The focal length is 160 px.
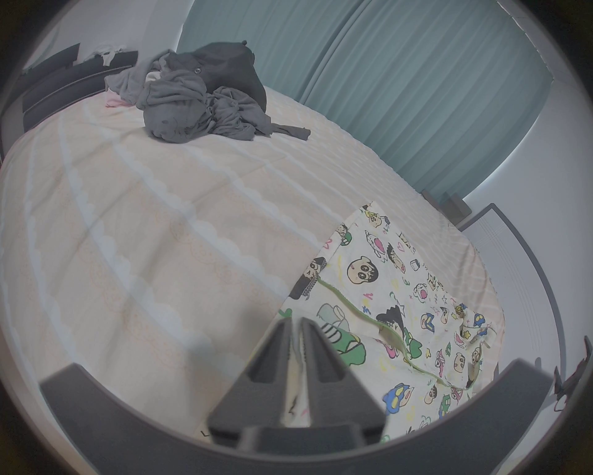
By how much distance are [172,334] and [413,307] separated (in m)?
0.304

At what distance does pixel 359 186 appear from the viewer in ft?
1.266

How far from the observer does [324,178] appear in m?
0.314

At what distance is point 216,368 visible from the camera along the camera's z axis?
0.083 m

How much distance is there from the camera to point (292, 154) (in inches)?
12.54

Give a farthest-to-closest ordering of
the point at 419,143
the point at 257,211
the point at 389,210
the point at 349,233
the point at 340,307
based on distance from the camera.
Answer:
1. the point at 419,143
2. the point at 389,210
3. the point at 349,233
4. the point at 257,211
5. the point at 340,307

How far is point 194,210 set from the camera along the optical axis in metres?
0.143

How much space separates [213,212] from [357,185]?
35.2 cm

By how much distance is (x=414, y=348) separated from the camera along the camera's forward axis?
6.12 inches

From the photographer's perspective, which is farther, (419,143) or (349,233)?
(419,143)

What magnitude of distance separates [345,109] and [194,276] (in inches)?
58.09

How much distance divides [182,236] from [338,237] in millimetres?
185

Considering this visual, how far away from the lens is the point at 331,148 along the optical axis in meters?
0.485

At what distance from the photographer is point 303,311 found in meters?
0.137

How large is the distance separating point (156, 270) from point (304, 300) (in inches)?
5.08

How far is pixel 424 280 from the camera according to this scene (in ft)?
0.893

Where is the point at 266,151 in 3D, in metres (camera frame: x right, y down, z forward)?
(-0.056, -0.161, 0.276)

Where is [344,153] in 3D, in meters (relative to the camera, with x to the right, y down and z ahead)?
(0.177, -0.307, 0.529)

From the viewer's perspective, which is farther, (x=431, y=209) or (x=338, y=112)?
(x=338, y=112)

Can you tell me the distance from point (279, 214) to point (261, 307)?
11.1 centimetres

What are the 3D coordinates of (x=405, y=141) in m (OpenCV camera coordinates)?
(0.905, -0.787, 1.031)

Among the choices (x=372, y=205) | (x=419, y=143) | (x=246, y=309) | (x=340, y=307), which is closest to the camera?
(x=246, y=309)

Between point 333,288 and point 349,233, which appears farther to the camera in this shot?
point 349,233
